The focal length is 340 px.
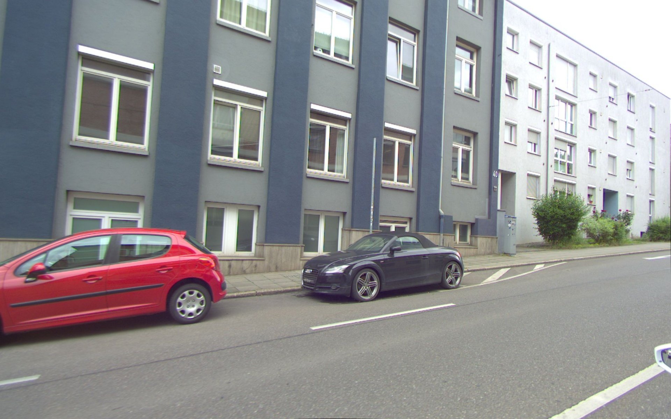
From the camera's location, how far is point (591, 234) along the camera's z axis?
2159 centimetres

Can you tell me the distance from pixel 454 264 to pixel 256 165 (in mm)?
6070

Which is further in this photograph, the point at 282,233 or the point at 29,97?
the point at 282,233

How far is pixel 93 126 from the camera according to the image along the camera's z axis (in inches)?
545

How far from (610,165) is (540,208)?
13849 mm

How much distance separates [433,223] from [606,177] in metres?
21.7

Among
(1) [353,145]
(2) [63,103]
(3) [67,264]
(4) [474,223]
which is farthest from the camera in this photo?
(4) [474,223]

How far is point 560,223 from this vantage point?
731 inches

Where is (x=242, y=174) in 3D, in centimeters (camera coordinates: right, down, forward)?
(-275, -103, 992)

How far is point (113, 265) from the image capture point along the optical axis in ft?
16.1

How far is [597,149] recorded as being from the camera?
85.4 ft

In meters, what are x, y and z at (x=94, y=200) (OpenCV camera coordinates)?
(-5.94, -0.26, 8.42)

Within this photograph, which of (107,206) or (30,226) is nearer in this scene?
(30,226)

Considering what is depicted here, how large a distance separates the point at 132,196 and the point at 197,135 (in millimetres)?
2206

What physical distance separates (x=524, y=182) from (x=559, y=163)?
201 inches

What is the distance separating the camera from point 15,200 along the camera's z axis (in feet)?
23.8

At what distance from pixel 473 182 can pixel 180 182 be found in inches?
464

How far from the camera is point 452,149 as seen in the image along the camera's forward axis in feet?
57.0

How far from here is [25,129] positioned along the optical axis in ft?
24.1

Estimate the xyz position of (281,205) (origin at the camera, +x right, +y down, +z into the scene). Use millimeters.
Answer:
(-1705, -195, 10289)

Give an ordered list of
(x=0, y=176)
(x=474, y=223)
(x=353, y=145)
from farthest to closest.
(x=474, y=223) > (x=353, y=145) > (x=0, y=176)

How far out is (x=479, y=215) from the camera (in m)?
15.1

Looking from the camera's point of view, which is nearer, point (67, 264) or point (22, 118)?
point (67, 264)
